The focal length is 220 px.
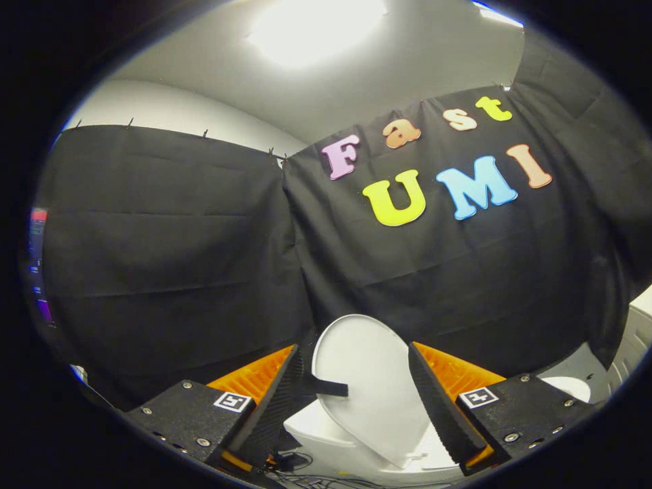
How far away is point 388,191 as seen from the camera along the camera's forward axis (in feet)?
3.418

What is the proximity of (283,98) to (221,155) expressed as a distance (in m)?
1.064

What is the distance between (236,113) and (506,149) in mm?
2160

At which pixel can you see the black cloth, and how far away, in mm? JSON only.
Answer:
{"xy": [183, 257], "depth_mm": 806}

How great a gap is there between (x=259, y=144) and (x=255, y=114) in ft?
1.718

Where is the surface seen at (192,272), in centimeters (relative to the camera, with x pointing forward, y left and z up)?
(81.7, 56.9, -12.7)

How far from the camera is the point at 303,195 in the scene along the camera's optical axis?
4.047 feet

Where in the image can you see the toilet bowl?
(331, 442)

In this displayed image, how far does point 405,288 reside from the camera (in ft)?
3.191

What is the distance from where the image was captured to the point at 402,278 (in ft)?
3.211

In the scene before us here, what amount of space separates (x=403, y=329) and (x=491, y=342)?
479 millimetres

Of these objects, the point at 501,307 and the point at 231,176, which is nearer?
the point at 501,307

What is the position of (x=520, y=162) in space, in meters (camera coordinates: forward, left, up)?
(0.725, -0.954, 0.500)

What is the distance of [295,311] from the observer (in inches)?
42.27

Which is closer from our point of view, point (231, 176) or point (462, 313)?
point (462, 313)

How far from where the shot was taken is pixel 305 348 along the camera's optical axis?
1007 mm

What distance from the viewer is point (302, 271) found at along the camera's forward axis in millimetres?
1189

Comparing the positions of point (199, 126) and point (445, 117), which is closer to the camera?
point (445, 117)

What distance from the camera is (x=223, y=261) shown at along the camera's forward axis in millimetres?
939
